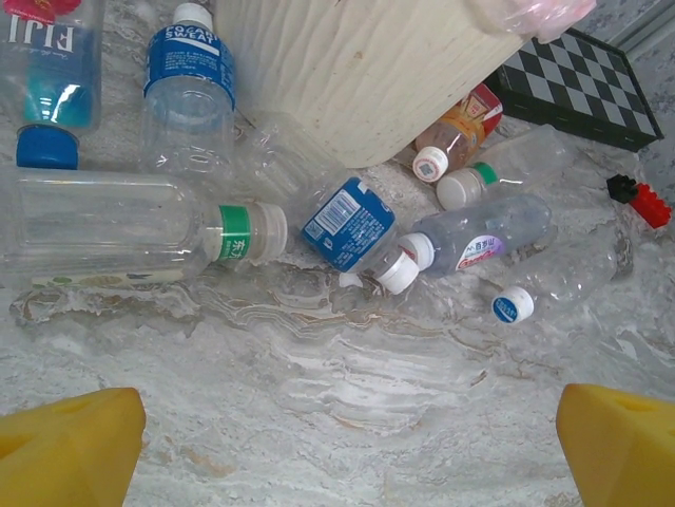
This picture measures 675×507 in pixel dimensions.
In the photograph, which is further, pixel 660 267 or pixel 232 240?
pixel 660 267

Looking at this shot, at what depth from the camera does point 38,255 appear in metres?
0.201

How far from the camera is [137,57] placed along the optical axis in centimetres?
33.4

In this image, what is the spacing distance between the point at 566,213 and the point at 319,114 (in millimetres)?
371

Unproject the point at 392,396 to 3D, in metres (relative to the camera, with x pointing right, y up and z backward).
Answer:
(0.039, -0.111, -0.323)

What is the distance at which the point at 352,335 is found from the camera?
1.076ft

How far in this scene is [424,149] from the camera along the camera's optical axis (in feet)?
1.296

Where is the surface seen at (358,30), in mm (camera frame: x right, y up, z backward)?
(9, 133, -244)

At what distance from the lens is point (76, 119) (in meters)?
0.259

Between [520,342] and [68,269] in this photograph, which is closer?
[68,269]

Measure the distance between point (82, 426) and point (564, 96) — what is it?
636 millimetres

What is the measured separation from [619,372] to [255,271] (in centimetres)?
41.6

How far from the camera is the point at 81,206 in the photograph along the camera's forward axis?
217 mm

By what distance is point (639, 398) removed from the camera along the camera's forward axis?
8.1 centimetres

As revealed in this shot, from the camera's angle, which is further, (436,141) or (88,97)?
(436,141)

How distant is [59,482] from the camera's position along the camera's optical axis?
2.67 inches

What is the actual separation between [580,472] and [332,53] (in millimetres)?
256
